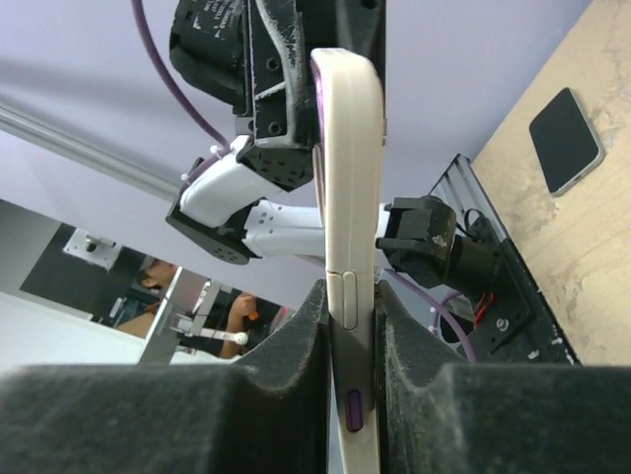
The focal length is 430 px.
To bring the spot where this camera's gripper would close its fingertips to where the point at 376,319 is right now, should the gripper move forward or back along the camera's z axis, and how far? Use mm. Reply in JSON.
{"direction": "back", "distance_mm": 43}

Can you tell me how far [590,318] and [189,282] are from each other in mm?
1104

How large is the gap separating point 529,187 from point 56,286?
1.135 m

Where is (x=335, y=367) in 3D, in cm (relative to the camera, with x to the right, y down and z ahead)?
(0.6, 3.5, 11.4)

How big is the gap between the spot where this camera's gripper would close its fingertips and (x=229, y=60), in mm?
205

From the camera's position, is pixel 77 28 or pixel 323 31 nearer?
pixel 323 31

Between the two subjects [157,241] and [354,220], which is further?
[157,241]

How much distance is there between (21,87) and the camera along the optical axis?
2.426 ft

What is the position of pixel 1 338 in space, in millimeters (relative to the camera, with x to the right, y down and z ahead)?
(-2153, 699, 3146)

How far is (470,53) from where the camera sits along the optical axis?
630 millimetres

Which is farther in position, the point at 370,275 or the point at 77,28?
the point at 77,28

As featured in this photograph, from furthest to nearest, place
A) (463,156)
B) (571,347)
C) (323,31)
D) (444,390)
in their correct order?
(463,156), (571,347), (323,31), (444,390)

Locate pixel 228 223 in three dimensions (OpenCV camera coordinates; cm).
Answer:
(-10.6, -1.6, 54.5)

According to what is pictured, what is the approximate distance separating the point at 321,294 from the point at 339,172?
0.041 meters

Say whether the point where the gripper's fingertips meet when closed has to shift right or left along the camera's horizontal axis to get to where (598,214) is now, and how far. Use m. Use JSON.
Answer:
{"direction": "right", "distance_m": 0.264}

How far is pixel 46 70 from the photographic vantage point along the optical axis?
0.716 m

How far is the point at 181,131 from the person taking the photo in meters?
0.749

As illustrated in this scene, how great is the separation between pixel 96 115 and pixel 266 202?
39.4cm

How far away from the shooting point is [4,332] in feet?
10.394

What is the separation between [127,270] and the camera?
119.4cm

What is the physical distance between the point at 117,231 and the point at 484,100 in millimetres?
846

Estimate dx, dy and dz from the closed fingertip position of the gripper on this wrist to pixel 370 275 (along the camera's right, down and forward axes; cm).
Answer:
(0.0, -0.8, -4.0)

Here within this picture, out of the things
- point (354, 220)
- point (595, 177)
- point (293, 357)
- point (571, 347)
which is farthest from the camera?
point (595, 177)

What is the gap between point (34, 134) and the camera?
2.520 ft

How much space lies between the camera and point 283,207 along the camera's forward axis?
547 mm

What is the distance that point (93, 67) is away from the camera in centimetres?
70.5

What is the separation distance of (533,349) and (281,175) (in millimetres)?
295
